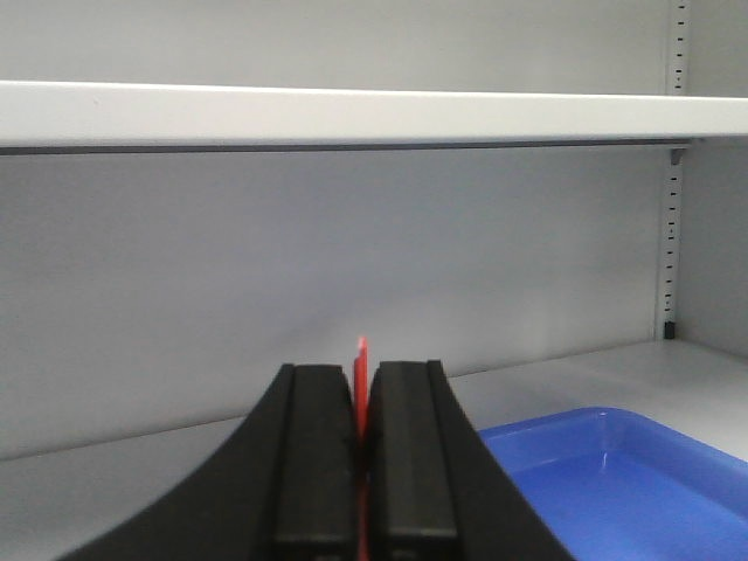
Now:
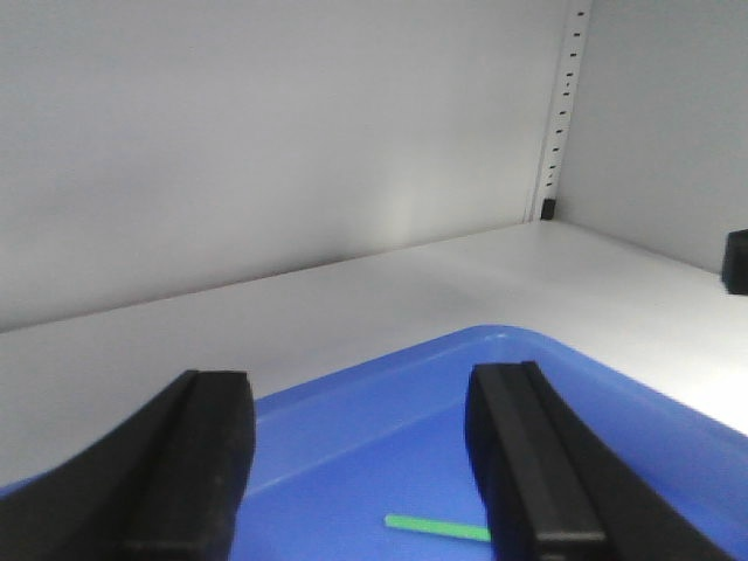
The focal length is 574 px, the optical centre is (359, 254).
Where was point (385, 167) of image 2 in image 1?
[523, 300]
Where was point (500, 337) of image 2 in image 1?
[603, 414]
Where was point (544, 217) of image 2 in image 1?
[666, 337]
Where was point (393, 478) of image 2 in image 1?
[530, 491]
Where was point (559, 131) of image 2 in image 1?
[669, 267]
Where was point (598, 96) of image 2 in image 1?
[698, 239]
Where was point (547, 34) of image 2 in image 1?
[647, 196]
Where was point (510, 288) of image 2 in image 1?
[627, 389]
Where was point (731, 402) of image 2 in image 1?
out of view
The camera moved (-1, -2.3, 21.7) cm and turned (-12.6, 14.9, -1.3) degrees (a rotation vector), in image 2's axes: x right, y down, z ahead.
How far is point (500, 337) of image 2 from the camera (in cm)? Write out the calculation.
Same point in image 1: (603, 414)
Lens distortion: small
With the camera's turn undone = (603, 414) rotated by (12.6, -14.9, 1.3) degrees = (433, 280)
Shift in x = 433 - 500 = -67 px
Pixels from centre = 433 - 359 = 74 px
Depth = (focal length * move right - pixels from centre * move ahead) / shift = (574 * (-1) - 74 * 21.7) / (-67) = (-574 - 1605.8) / (-67) = -2179.8 / (-67) = 32.5 cm
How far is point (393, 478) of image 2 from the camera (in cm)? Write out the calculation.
Same point in image 1: (530, 491)
Lens distortion: small
With the camera's turn undone = (530, 491) rotated by (12.6, -14.9, 1.3) degrees = (366, 349)
Shift in y = 349 - 478 = -129 px
Pixels from centre = 349 - 254 = 95 px
Depth = (focal length * move down - pixels from centre * move ahead) / shift = (574 * (-2.3) - 95 * 21.7) / (-129) = (-1320.2 - 2061.5) / (-129) = -3381.7 / (-129) = 26.2 cm
